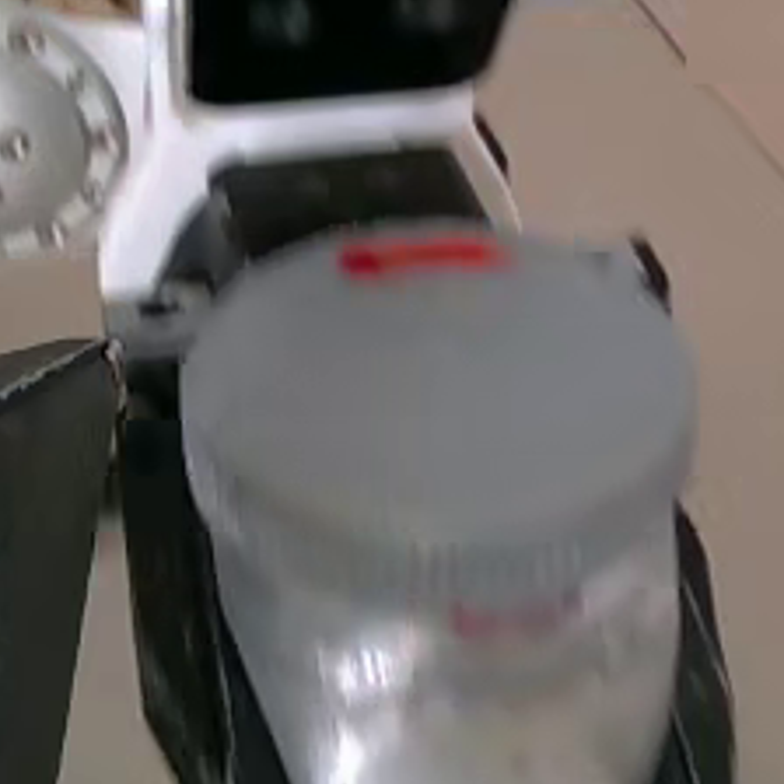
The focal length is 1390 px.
For a 6 cm opening, is the grey lid narrow enough? Answer yes or no.
Yes.
